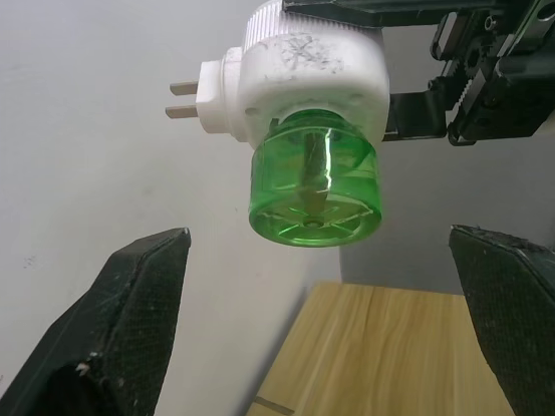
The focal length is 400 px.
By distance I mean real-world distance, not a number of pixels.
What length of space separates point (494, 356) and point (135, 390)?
0.07 meters

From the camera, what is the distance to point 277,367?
437mm

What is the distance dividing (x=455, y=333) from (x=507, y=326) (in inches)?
15.16

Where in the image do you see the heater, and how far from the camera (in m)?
[313,71], 0.105 m

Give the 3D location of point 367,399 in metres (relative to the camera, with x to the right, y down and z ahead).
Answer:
(0.083, 0.177, 0.366)

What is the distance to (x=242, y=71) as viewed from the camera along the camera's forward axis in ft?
0.38

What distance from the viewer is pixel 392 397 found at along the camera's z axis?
36.1 cm

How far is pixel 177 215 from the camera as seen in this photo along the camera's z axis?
31.1cm

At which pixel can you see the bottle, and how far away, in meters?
(315,187), 0.102 meters

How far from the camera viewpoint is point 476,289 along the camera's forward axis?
3.51 inches

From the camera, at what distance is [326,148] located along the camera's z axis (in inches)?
4.14

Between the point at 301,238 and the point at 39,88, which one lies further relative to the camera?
the point at 39,88

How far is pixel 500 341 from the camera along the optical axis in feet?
0.25

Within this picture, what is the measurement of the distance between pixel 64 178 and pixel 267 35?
172mm

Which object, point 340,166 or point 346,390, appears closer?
point 340,166

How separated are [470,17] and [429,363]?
0.35 metres

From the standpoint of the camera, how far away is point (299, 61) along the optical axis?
107 millimetres

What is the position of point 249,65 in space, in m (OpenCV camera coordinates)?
(-0.008, -0.040, 0.111)
